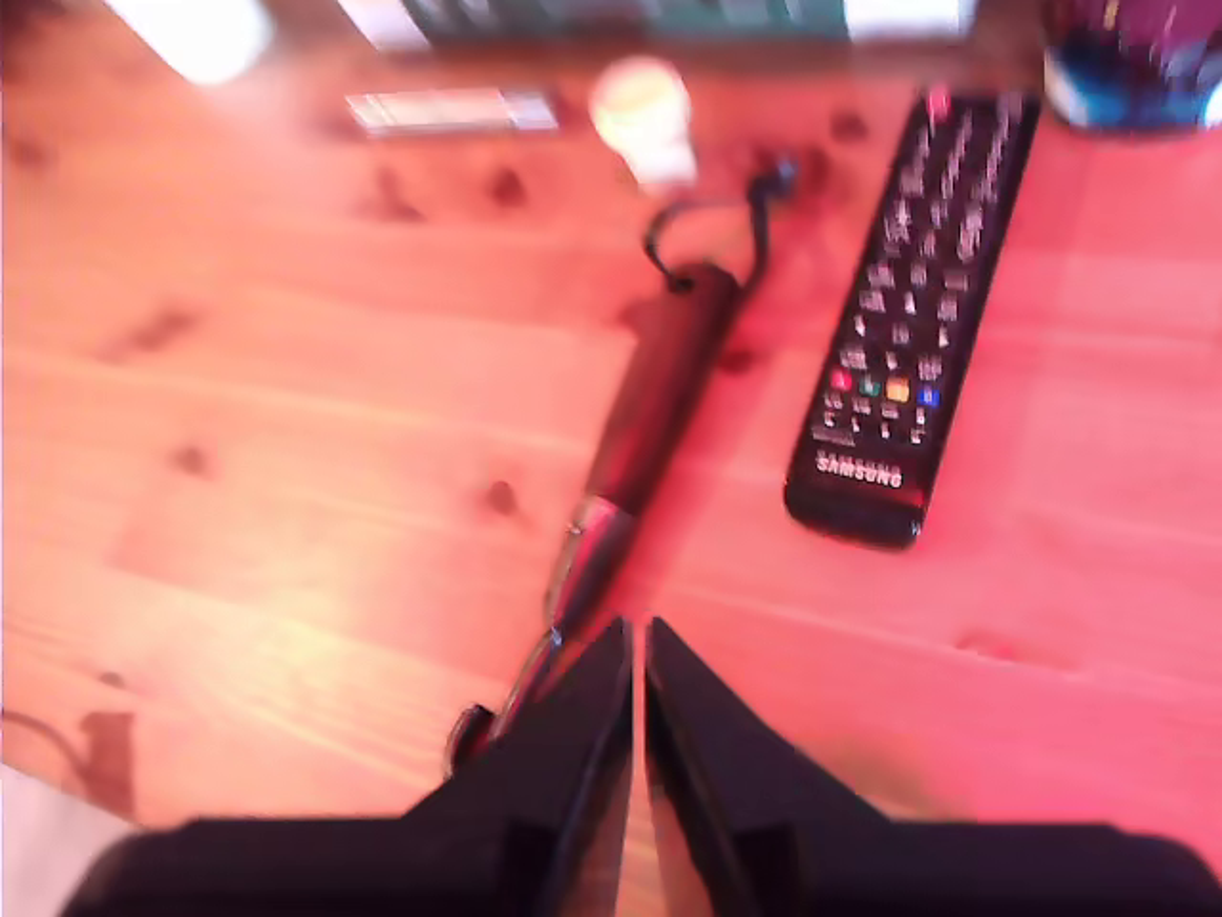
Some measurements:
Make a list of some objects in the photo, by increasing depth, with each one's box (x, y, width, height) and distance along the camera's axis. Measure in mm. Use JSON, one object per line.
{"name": "black Samsung remote control", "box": [785, 90, 256, 456], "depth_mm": 275}
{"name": "blue glossy object", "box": [1044, 50, 178, 82], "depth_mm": 305}
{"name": "dark wooden handle tool", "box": [447, 264, 296, 504], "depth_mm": 312}
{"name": "white plastic object", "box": [590, 55, 107, 132], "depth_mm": 346}

